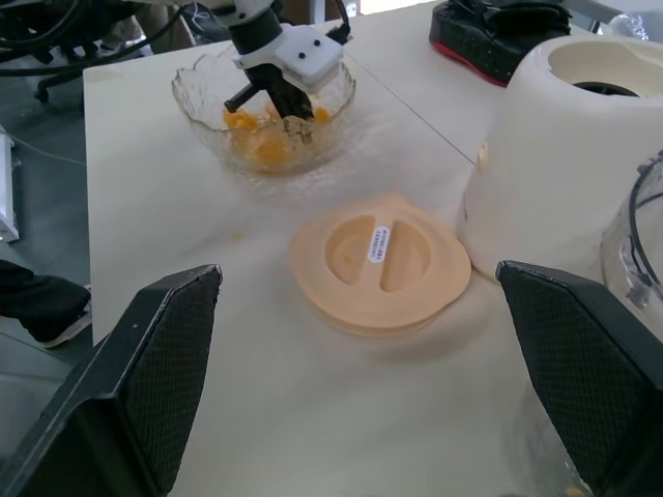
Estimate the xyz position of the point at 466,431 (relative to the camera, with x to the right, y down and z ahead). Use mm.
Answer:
(82, 109, 241)

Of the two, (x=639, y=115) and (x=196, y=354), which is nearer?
(x=196, y=354)

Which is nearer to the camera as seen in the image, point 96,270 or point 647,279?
point 647,279

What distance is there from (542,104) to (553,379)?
0.201 meters

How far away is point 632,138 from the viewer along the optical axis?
212 mm

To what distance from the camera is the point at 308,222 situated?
34.2 centimetres

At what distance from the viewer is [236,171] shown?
0.427 m

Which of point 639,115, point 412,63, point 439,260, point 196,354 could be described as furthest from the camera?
point 412,63

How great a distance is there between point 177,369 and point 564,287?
0.072 m

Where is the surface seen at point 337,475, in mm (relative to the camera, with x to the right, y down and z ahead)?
(5, 128, 228)

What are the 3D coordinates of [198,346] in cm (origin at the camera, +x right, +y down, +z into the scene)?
(-2.6, 2.0, 8.3)

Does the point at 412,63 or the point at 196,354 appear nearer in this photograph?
the point at 196,354

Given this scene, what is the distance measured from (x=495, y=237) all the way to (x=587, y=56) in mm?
130

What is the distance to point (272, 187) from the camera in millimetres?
406

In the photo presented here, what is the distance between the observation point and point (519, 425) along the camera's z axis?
0.241 meters

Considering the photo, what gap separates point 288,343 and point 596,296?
235 millimetres

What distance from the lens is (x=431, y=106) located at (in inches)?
19.50

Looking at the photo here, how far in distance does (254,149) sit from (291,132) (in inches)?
1.50

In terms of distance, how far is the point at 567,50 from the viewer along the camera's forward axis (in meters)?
0.262

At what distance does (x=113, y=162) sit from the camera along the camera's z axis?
450 mm

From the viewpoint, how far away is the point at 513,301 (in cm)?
9.2

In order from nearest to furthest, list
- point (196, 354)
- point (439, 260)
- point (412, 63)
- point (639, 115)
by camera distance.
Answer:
point (196, 354) < point (639, 115) < point (439, 260) < point (412, 63)

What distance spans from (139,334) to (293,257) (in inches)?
9.96
